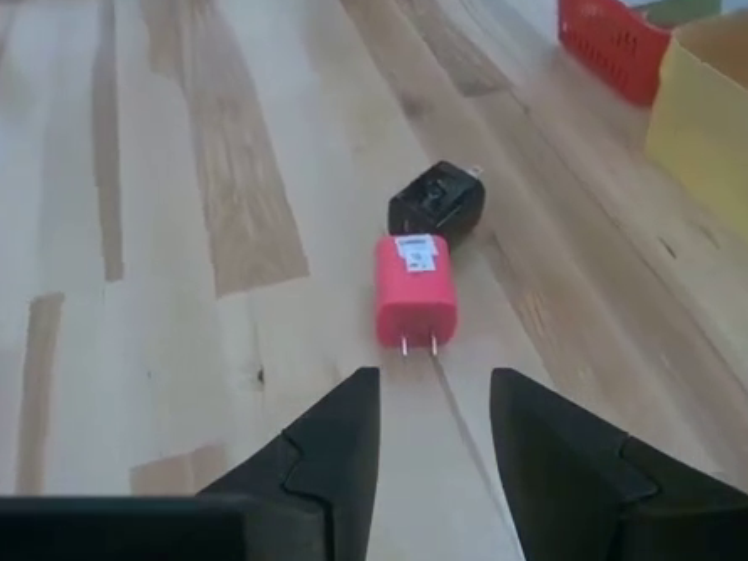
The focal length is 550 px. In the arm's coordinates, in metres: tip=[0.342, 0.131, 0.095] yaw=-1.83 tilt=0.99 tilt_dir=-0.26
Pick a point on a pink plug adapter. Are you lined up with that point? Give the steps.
Pink plug adapter: at (414, 289)
Where the gripper would land if it went straight down: (412, 526)
Offset right in the image ≈ 0.001 m
Offset up in the image ≈ 0.085 m
Image right, in the arm's axes = (cos(yaw), sin(yaw)) = (cos(-1.83), sin(-1.83)) = (-0.256, -0.967)
Image up, in the arm's axes = (-sin(yaw), cos(yaw)) = (0.967, -0.256)
Move = offset right × image right + offset up × image up = 0.001 × (-0.256, -0.967) + 0.085 × (0.967, -0.256) = (0.082, -0.023) m
Goal = tip + move = (0.342, 0.131) + (0.082, -0.023) = (0.424, 0.108) m
Length of the move = √(0.082² + (-0.023)²) = 0.085 m
Lined up (within 0.02 m)? 0.085 ≥ 0.02, so no
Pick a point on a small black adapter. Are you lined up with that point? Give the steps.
Small black adapter: at (436, 197)
Where the gripper would land if it went straight down: (412, 526)
Offset right in the image ≈ 0.013 m
Offset up in the image ≈ 0.142 m
Image right, in the arm's axes = (cos(yaw), sin(yaw)) = (cos(-1.83), sin(-1.83)) = (-0.256, -0.967)
Image up, in the arm's axes = (-sin(yaw), cos(yaw)) = (0.967, -0.256)
Move = offset right × image right + offset up × image up = 0.013 × (-0.256, -0.967) + 0.142 × (0.967, -0.256) = (0.134, -0.049) m
Goal = tip + move = (0.342, 0.131) + (0.134, -0.049) = (0.476, 0.082) m
Length of the move = √(0.134² + (-0.049)²) = 0.143 m
Lined up (within 0.02 m)? 0.143 ≥ 0.02, so no
